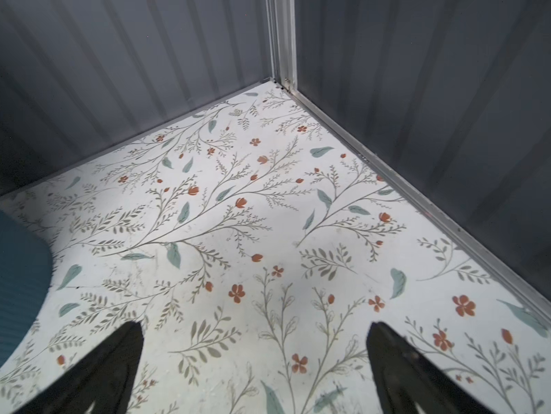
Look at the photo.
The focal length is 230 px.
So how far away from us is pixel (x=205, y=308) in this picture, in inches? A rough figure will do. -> 9
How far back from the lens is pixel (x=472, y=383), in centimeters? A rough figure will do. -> 18
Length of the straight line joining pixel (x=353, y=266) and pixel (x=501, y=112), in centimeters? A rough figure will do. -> 17
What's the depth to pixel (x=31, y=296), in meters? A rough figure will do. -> 0.23
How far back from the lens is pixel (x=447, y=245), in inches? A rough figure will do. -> 9
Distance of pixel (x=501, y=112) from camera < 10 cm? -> nope
